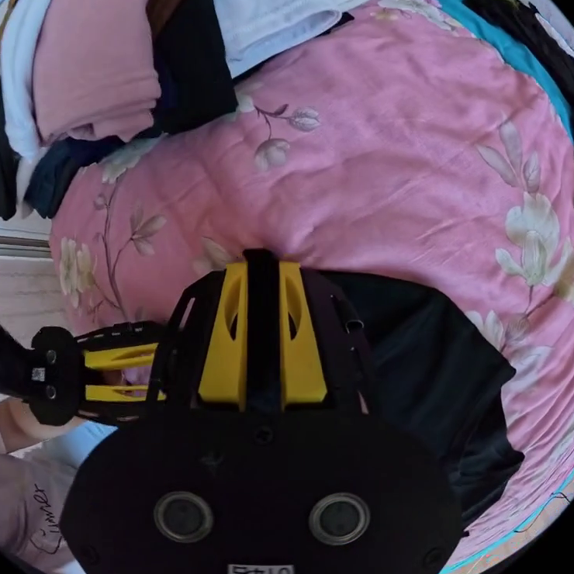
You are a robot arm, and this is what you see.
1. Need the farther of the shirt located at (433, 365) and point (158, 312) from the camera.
point (158, 312)
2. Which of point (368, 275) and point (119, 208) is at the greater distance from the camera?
point (119, 208)
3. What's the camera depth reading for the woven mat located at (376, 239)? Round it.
not in frame
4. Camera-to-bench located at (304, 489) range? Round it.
not in this picture
